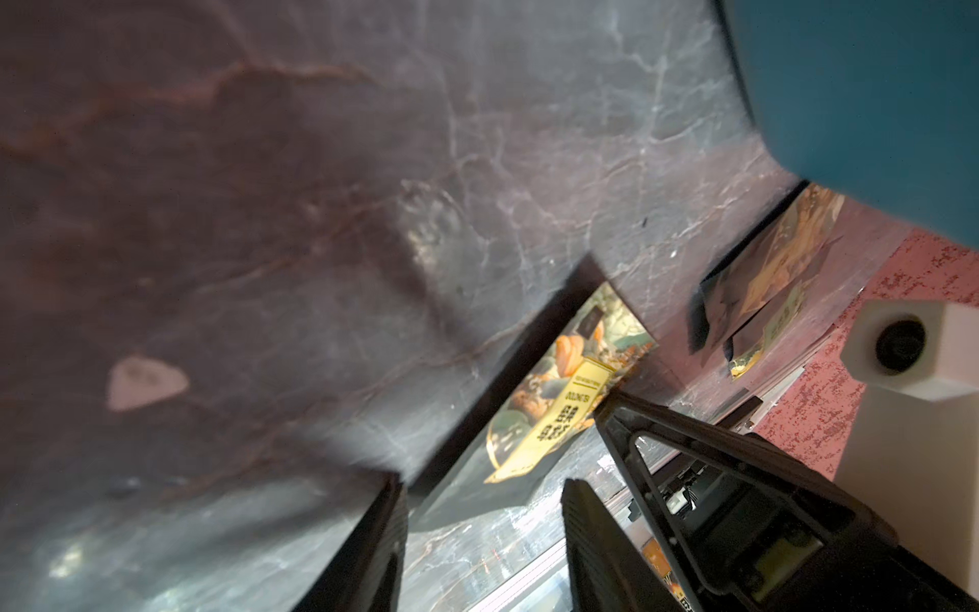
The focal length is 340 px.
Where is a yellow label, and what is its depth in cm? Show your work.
Location: (569, 409)
Opposite edges: (512, 477), (604, 365)
Apparent span = √((604 - 512)² + (477 - 365)²) = 145 px
Physical span ≈ 5.1 cm
Depth = focal length × physical span / apparent span = 340 × 5.1 / 145 = 12.0 cm
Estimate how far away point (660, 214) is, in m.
0.093
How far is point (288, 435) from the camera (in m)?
0.066
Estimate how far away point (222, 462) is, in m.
0.061
